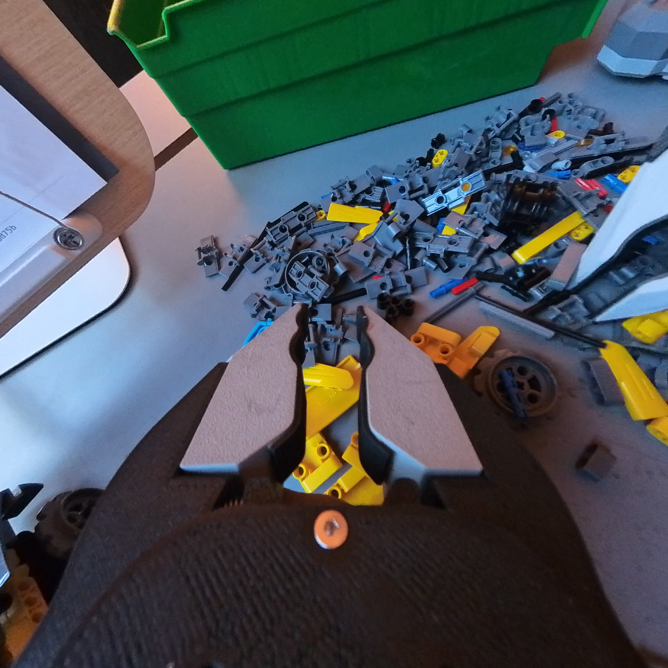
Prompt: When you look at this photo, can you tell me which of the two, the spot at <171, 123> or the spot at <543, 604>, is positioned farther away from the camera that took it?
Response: spot at <171, 123>

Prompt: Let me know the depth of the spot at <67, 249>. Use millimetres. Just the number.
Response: 149

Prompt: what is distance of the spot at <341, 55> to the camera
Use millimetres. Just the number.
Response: 183

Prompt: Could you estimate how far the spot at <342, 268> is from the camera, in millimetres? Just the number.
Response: 177

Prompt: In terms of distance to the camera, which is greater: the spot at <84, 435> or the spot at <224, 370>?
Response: spot at <84, 435>

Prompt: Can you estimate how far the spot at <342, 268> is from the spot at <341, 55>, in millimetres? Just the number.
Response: 141

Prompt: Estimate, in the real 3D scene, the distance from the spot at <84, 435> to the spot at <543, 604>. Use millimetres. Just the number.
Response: 250

